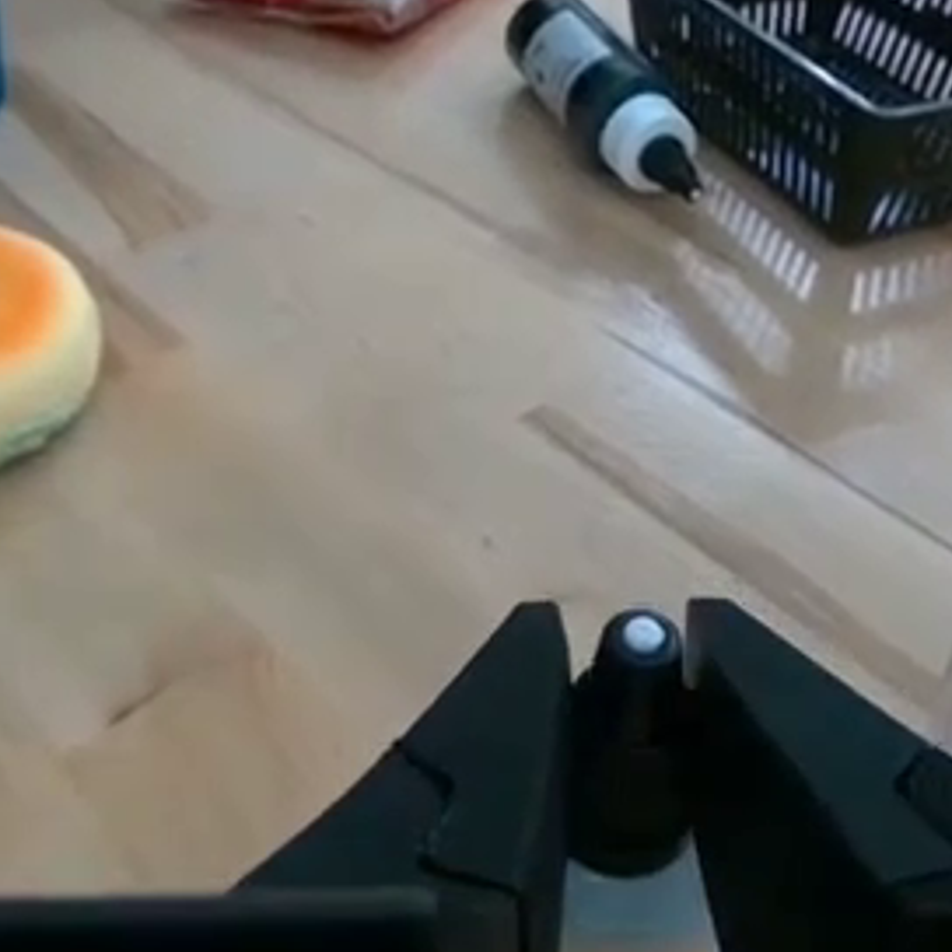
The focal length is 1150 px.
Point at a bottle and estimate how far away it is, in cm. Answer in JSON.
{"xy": [589, 75], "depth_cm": 36.9}
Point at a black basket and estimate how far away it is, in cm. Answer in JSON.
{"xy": [922, 131], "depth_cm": 32.2}
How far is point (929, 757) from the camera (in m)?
0.074
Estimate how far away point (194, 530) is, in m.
0.259
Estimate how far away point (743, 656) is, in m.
0.092
